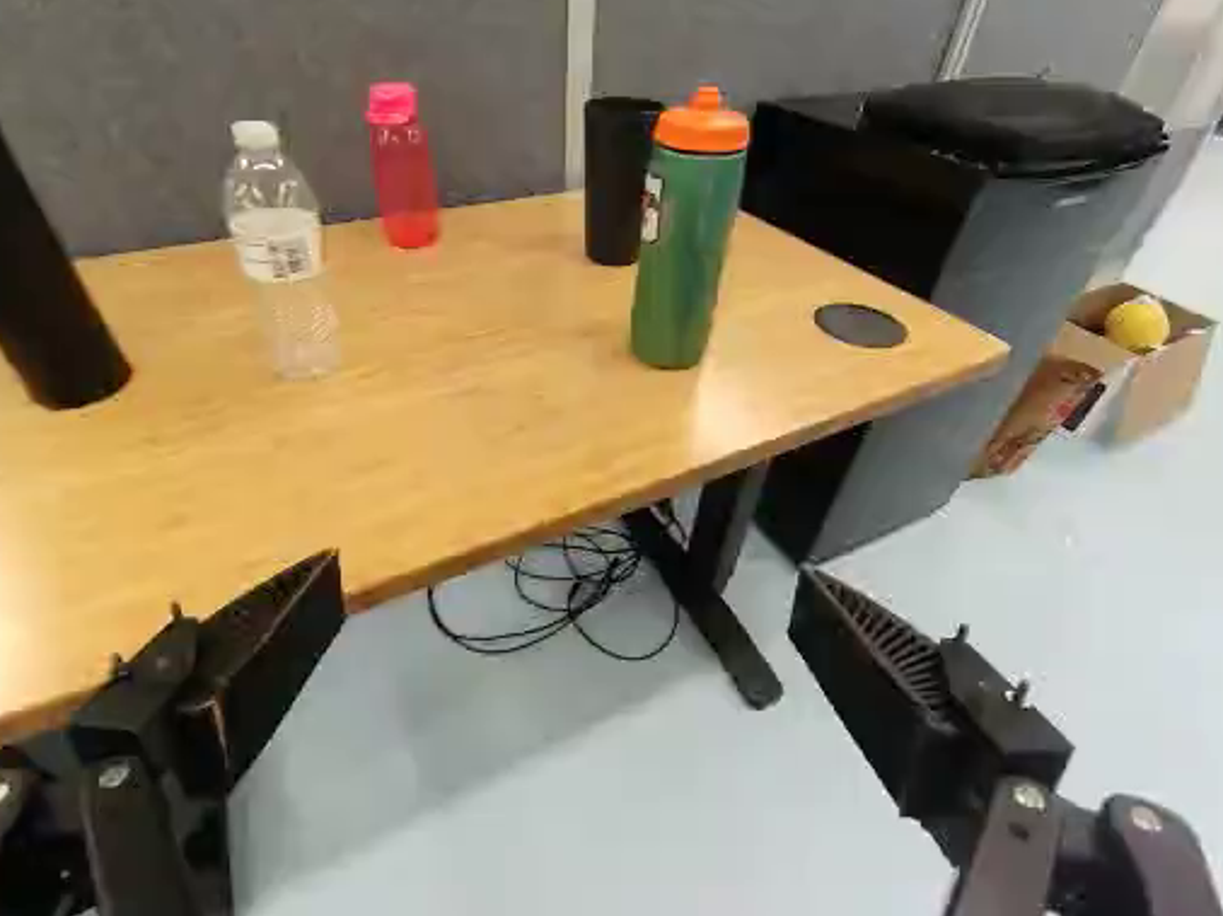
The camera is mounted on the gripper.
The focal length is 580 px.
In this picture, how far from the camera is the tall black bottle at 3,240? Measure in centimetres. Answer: Approximately 37.8 centimetres.
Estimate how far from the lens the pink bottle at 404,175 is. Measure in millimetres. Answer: Approximately 672 millimetres.
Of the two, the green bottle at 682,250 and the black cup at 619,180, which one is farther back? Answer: The black cup.
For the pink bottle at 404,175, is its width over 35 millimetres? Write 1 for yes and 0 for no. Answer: 1
